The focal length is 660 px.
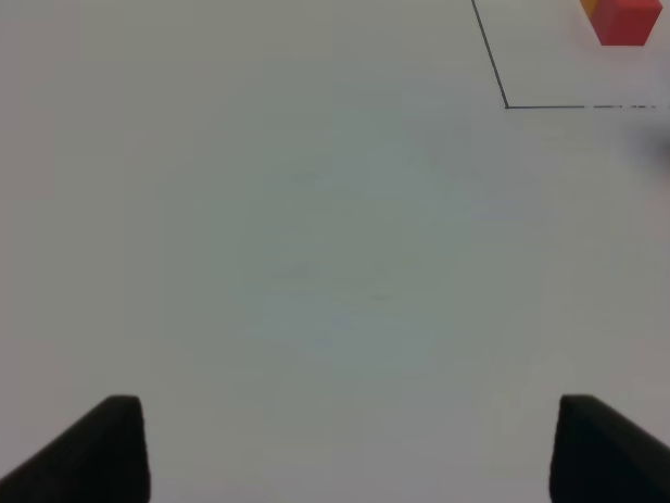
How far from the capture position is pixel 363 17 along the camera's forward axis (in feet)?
1.933

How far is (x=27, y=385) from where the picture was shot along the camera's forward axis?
363 mm

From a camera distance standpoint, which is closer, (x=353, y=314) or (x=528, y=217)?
(x=353, y=314)

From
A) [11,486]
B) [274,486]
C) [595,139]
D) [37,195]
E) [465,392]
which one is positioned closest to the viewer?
[11,486]

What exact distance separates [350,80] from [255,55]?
8.2 centimetres

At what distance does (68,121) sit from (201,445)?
0.902 feet

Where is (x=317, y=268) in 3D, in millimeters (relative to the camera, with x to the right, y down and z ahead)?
(-11, 11, 421)

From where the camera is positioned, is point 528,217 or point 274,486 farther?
point 528,217

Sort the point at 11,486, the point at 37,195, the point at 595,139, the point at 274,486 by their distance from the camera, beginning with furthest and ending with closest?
the point at 595,139 → the point at 37,195 → the point at 274,486 → the point at 11,486

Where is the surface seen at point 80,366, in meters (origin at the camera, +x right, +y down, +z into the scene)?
(-0.142, 0.064, 0.371)

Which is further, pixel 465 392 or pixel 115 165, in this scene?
pixel 115 165

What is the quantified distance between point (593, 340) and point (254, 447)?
21.0cm

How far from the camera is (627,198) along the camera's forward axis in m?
0.472

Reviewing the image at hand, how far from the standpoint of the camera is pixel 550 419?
1.201 feet

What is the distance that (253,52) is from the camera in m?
0.552

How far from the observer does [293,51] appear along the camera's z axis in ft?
1.824

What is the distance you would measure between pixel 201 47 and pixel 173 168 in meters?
0.140

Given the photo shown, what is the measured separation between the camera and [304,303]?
1.326 feet

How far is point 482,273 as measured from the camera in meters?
0.425

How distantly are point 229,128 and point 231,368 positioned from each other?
20.0 cm

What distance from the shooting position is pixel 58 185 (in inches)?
17.80

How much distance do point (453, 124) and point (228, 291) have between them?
225 millimetres

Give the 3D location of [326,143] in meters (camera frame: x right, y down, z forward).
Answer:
(-0.006, -0.080, 0.490)
